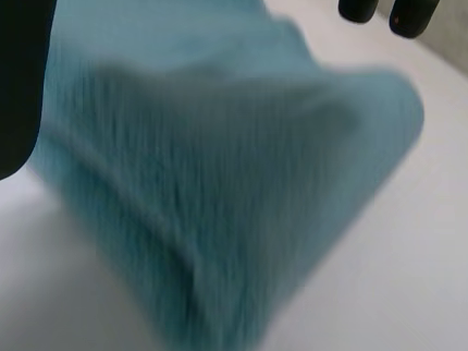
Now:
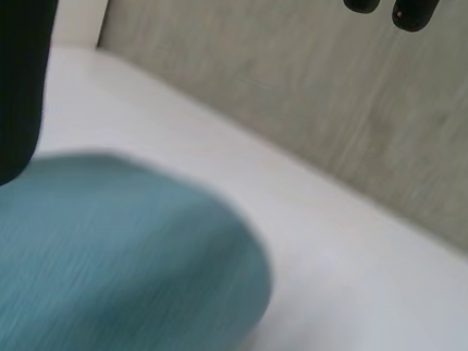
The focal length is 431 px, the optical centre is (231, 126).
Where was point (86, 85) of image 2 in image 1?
out of view
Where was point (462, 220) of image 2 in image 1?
[441, 21]
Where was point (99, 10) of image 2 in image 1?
out of view
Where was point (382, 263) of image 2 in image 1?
[359, 39]
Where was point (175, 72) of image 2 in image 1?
out of view
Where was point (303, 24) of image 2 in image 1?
out of view
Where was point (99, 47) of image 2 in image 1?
out of view
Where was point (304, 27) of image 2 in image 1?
out of view
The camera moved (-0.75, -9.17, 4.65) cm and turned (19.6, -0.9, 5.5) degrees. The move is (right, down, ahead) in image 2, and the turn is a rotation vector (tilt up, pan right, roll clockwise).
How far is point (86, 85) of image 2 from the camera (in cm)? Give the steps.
Same point in image 1: out of view, so can't triangulate
Depth by eye: about 70.4 cm
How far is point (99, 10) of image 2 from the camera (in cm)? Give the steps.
Same point in image 1: out of view, so can't triangulate
Depth by eye: about 87.6 cm
